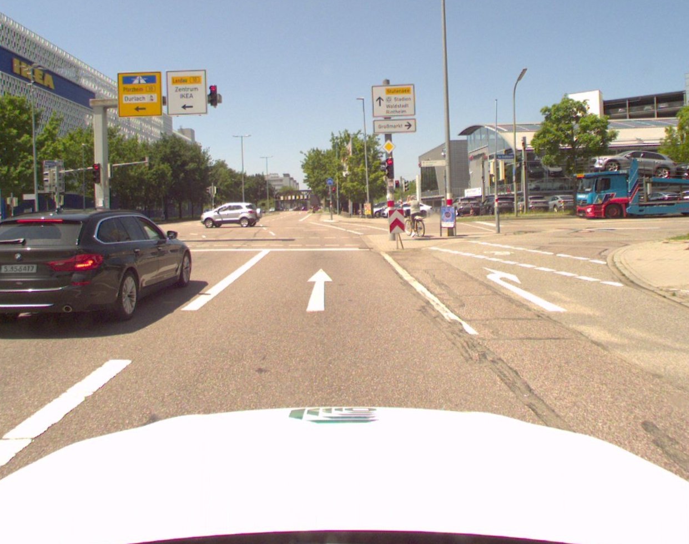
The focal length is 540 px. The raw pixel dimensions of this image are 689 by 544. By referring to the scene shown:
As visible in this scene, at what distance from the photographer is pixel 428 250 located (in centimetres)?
1719

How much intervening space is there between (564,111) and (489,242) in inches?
787

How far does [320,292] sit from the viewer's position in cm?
941

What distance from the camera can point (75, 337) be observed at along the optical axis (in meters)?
6.30

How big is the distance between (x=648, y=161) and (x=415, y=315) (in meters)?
30.7

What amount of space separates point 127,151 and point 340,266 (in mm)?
63465

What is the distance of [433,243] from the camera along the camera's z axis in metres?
19.5

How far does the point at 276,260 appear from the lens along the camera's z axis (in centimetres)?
1487

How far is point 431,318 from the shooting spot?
24.3 ft

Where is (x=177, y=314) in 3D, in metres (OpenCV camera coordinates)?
(-2.35, 0.57, 7.60)

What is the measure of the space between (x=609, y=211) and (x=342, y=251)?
21.8 meters

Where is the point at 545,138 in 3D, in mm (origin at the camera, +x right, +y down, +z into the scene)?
(13012, -8632, 34742)

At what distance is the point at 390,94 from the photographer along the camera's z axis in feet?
67.3

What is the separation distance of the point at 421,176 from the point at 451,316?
50246 millimetres

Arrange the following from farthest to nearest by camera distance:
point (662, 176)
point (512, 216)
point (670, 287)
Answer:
point (512, 216)
point (662, 176)
point (670, 287)

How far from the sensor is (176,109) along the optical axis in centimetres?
2071

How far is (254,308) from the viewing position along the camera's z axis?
8143mm

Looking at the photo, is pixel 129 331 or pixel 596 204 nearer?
pixel 129 331

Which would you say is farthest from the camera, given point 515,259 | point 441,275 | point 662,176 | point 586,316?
point 662,176

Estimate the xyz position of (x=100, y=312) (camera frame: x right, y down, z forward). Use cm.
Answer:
(-306, 49, 674)

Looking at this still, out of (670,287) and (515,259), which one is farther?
(515,259)

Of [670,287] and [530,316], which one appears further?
[670,287]

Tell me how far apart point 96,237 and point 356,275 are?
20.9 ft
